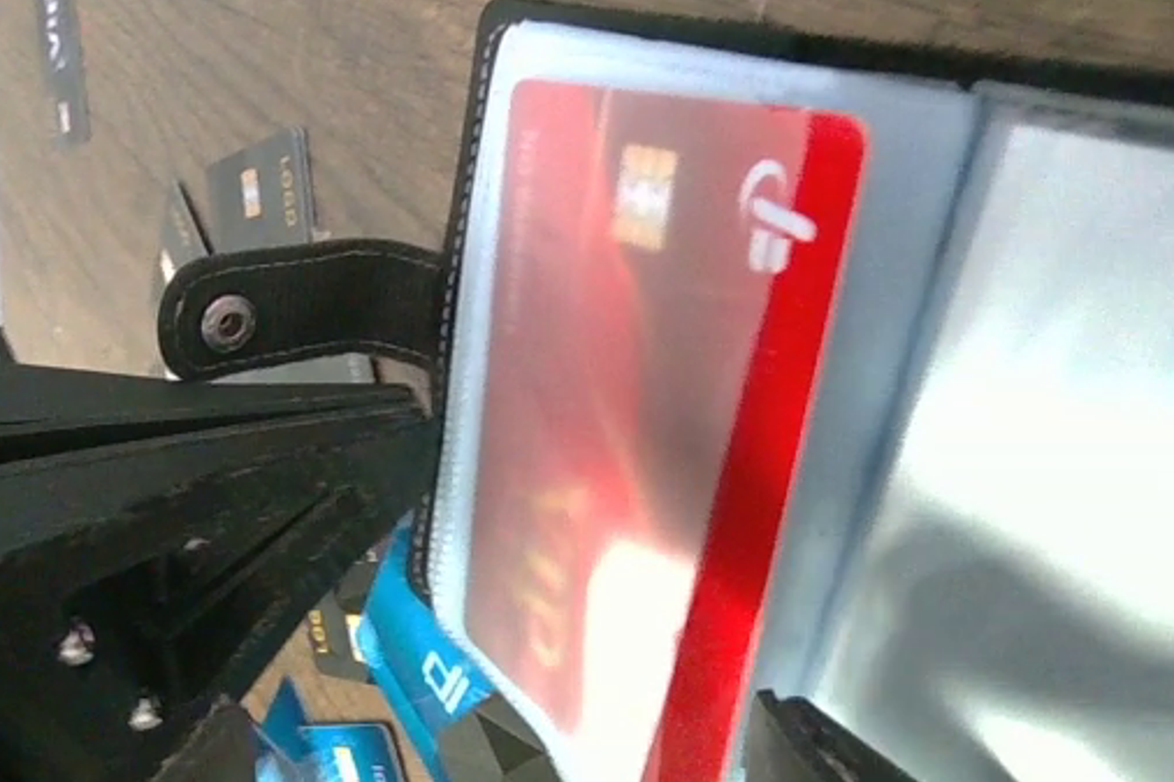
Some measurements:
If objects in the photo were listed from top to bottom, which of the red credit card at (671,226) or the dark VIP card at (59,31) would come earlier? -> The dark VIP card
A box must be placed so both the red credit card at (671,226) and the dark VIP card at (59,31) are to its right in the image. Which one should it sit just beside, the red credit card at (671,226) or the dark VIP card at (59,31)? -> The dark VIP card
In a depth map coloured red for near and blue for far, would the dark VIP card at (59,31) be bluer than the red credit card at (671,226)? -> Yes
If the image were flipped top-to-bottom, would the dark VIP card at (59,31) lie to the left or right of the red credit card at (671,226)? -> Left
Which is safer from a crop that removes the bottom part of the photo, the dark VIP card at (59,31) or the red credit card at (671,226)? -> The dark VIP card
